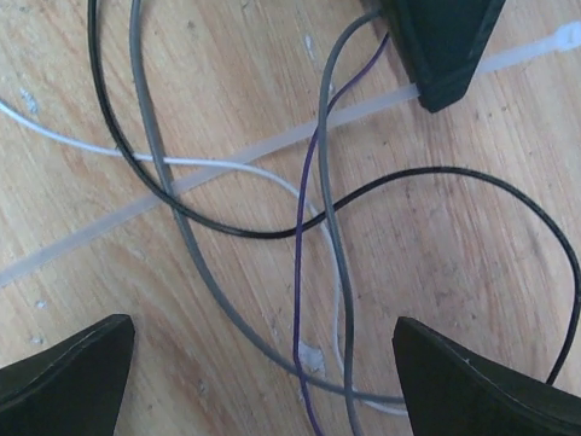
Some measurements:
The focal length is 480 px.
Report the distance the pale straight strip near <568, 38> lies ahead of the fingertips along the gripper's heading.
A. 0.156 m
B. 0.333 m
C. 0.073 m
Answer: A
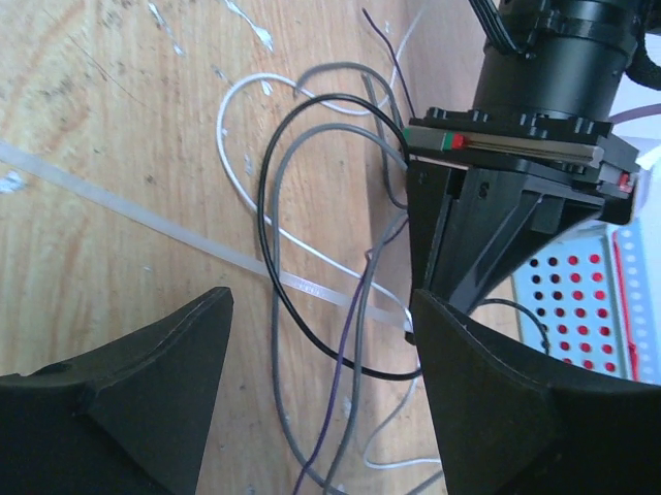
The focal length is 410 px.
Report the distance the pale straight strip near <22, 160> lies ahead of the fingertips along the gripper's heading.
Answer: 0.011 m
